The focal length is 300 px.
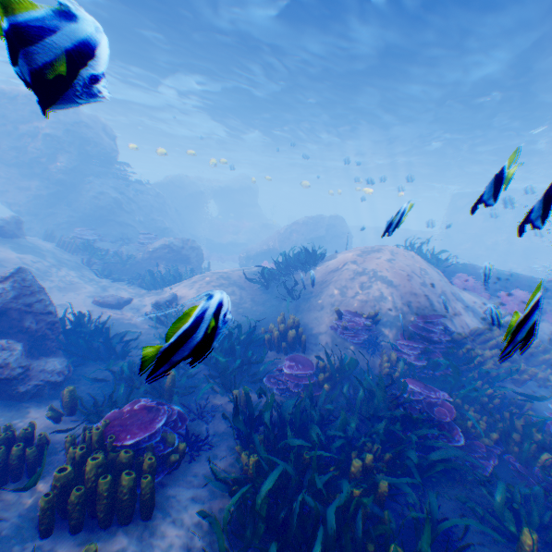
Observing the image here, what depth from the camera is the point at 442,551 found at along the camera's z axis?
12.7ft

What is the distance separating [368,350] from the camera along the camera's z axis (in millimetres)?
8003

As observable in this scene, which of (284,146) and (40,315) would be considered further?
(284,146)

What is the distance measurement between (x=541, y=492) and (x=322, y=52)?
1749 cm

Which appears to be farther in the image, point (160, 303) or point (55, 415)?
point (160, 303)

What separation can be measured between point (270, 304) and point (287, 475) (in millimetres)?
6528

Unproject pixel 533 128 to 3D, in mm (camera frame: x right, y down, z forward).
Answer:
(17024, -9797, 19215)

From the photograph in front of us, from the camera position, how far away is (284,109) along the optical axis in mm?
21822

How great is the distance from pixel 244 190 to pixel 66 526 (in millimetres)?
35355

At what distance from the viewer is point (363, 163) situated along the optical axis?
1325 inches

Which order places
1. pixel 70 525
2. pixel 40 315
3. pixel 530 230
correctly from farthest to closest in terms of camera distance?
1. pixel 530 230
2. pixel 40 315
3. pixel 70 525

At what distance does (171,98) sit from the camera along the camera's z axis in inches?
893

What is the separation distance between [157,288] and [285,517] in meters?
11.3

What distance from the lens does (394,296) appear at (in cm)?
895

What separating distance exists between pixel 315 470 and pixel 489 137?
26653 millimetres

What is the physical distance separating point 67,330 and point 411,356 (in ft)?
28.8

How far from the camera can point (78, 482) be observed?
375 cm

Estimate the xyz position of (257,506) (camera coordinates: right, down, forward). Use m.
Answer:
(-0.23, 2.88, 3.74)

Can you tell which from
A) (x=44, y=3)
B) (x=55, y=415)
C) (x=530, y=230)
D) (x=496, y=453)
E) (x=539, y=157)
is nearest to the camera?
(x=55, y=415)

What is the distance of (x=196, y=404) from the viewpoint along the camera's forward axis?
19.8 feet

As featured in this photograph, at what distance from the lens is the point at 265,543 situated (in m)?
3.73

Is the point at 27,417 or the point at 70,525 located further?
the point at 27,417

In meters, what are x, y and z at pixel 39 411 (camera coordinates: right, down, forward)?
(-4.36, 2.50, 5.55)
